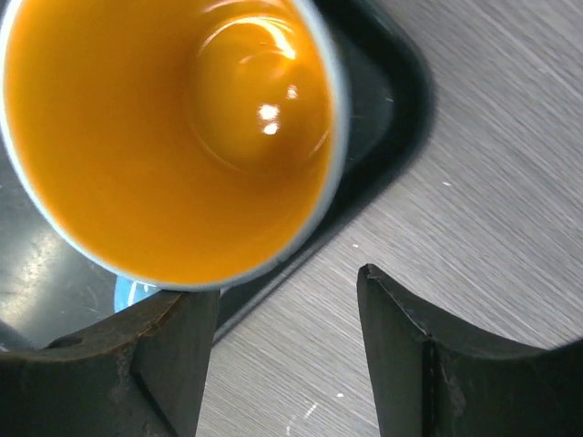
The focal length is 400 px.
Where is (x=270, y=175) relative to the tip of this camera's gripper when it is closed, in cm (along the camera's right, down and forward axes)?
(-0.9, -4.1, 4.3)

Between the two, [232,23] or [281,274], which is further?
[281,274]

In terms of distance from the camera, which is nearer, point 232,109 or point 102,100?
point 102,100

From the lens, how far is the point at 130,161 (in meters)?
0.146

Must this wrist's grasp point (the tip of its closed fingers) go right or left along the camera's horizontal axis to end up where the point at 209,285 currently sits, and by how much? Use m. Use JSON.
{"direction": "left", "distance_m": 0.021}

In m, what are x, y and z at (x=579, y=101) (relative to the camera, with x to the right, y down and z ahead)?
(0.132, -0.054, 0.178)

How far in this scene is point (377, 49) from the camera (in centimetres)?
18.0

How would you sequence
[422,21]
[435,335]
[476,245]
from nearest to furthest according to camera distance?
[435,335] < [422,21] < [476,245]

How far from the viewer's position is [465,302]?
222 millimetres

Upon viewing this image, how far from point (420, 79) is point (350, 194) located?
0.064 m

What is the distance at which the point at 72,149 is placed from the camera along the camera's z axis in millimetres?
125

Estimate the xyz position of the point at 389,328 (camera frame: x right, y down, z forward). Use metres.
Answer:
(0.025, 0.028, 0.100)

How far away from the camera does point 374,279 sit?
0.120 m

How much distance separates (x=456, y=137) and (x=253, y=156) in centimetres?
10.0

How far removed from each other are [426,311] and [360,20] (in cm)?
13.6

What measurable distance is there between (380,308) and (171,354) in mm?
57

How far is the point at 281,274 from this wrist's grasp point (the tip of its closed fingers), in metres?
0.084

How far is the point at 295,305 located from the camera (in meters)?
0.238

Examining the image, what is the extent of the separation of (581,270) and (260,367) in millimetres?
196

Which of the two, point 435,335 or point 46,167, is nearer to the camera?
point 435,335

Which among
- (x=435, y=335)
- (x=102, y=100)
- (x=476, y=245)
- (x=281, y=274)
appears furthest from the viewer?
(x=281, y=274)

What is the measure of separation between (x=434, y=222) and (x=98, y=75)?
167 millimetres

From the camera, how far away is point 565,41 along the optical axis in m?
0.171

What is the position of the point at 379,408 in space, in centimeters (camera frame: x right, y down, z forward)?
(2.6, 5.5, 11.3)

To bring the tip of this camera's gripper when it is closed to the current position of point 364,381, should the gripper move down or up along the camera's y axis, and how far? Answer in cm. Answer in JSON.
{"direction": "down", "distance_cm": 8.5}

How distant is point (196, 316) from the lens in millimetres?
114

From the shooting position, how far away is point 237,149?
0.194m
